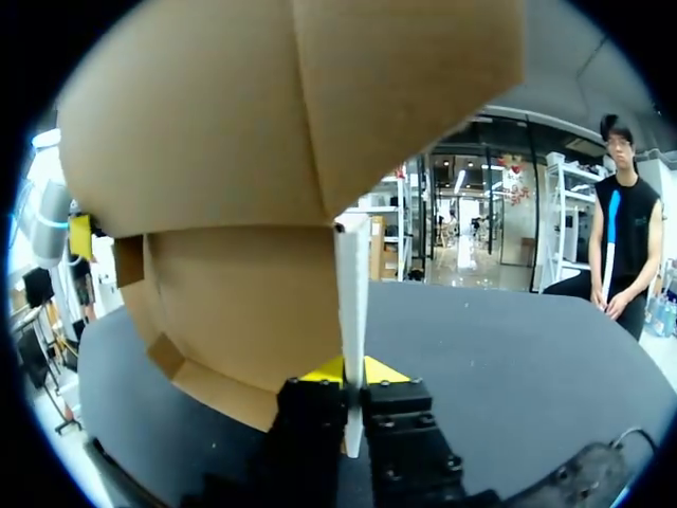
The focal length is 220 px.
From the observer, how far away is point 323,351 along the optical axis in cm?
12.3

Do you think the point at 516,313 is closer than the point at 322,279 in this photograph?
No

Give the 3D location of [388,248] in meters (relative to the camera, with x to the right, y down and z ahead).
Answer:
(0.435, -0.294, 2.743)

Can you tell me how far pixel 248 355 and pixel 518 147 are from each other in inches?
148.40

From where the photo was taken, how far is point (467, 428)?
5.39 inches

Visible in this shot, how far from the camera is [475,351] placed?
24.9cm

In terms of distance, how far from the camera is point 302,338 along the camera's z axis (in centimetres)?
12.2

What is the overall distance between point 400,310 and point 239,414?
32.4 cm

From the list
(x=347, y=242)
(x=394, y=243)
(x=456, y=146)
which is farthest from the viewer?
(x=456, y=146)

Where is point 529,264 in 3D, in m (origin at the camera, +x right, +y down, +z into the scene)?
(2.855, -0.126, 2.783)

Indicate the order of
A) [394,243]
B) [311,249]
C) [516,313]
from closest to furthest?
[311,249]
[516,313]
[394,243]

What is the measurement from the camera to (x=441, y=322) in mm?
344

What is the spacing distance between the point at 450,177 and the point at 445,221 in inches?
39.92

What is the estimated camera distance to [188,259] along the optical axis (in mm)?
122

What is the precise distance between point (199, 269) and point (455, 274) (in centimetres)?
362.7

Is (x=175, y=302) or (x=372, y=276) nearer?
(x=175, y=302)

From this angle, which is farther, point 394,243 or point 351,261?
point 394,243

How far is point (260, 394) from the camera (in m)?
0.15

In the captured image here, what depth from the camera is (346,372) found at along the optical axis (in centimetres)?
8.4

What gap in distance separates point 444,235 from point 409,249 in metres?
2.27

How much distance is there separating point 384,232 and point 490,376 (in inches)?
98.73

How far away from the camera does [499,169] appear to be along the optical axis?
2493mm

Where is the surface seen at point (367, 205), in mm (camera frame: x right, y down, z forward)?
(167, -804, 2625)
